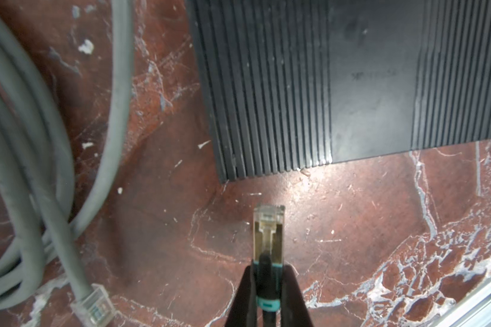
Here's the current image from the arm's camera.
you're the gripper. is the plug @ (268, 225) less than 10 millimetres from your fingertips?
No

